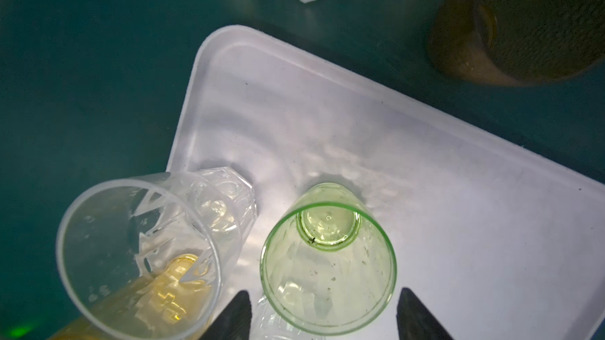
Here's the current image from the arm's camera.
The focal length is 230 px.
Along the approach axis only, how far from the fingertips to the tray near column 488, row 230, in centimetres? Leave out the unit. 9.5
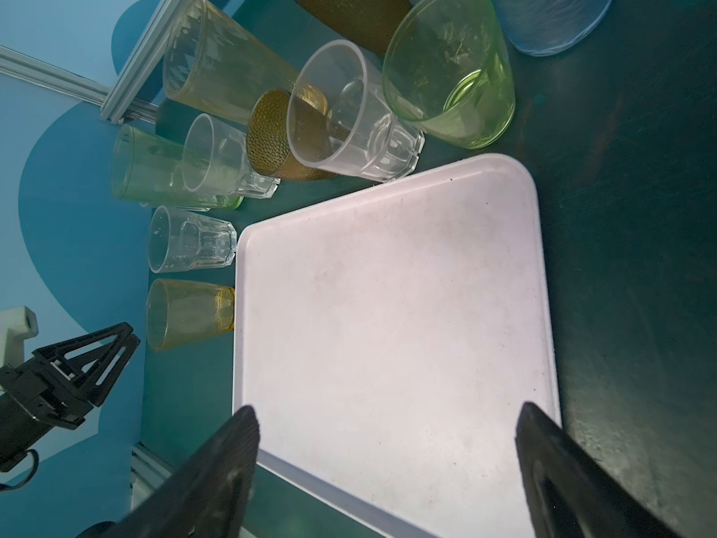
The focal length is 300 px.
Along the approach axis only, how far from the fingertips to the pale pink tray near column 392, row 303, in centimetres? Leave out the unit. 16.0
